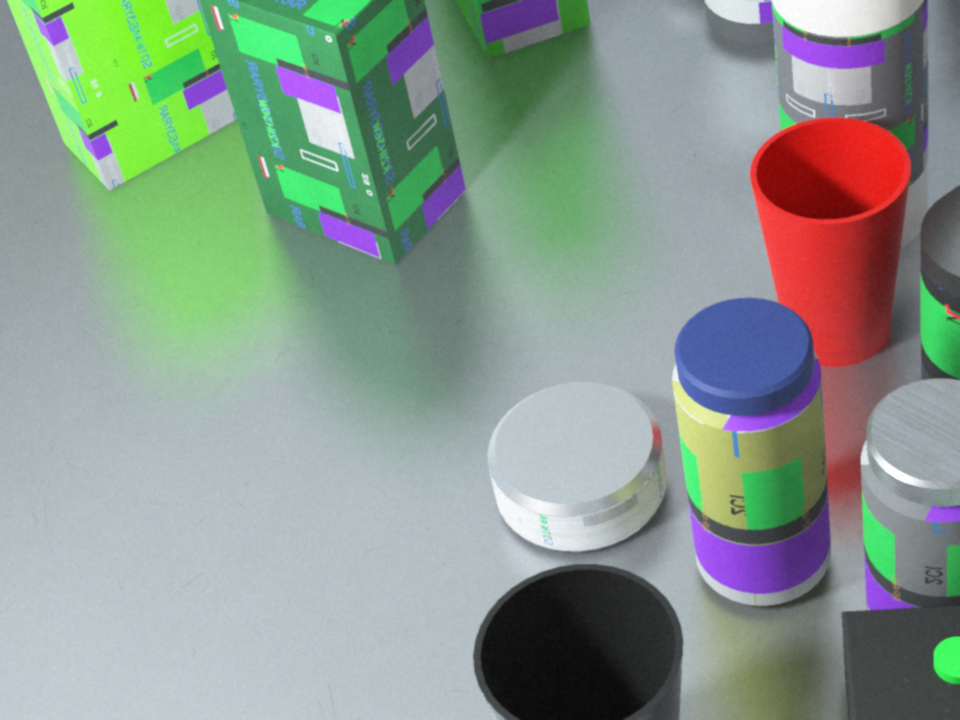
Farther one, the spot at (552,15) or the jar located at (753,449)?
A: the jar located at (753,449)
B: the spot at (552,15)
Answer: B
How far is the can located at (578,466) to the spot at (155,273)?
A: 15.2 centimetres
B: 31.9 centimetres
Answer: B
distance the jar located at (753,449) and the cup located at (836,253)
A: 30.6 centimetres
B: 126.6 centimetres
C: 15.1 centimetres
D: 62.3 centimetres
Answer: C
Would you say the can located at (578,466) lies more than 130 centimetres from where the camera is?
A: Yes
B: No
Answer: B
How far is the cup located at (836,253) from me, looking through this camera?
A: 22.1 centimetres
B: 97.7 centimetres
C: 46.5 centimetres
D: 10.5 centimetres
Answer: B
